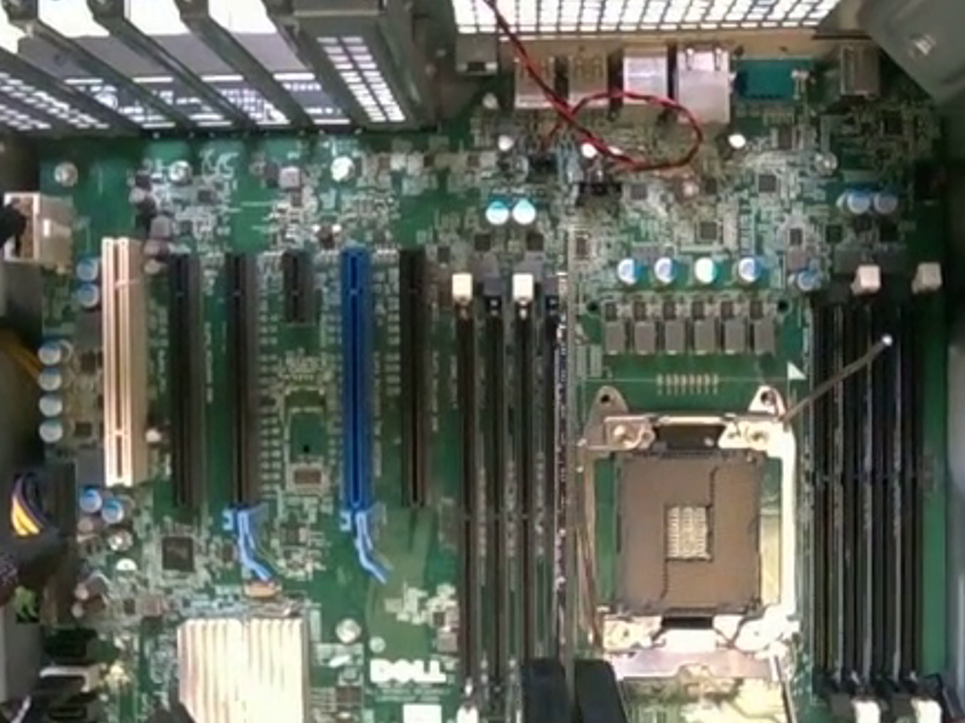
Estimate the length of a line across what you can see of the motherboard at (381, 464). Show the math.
Actual size ≈ 30.9 cm
Endpoints: (75, 487), (940, 422)
Apparent size = sqrt((940 - 75)^2 + (487 - 422)^2) = 867 px
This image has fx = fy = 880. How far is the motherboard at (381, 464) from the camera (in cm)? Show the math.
Depth = focal length * actual size / apparent size = 880 * 30.9 / 867 = 31.4 cm
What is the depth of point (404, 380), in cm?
30.7
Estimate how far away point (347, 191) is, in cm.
31.2
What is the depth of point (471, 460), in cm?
30.9
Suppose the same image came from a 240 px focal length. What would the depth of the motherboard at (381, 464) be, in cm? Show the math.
Depth = focal length * actual size / apparent size = 240 * 30.9 / 867 = 8.6 cm
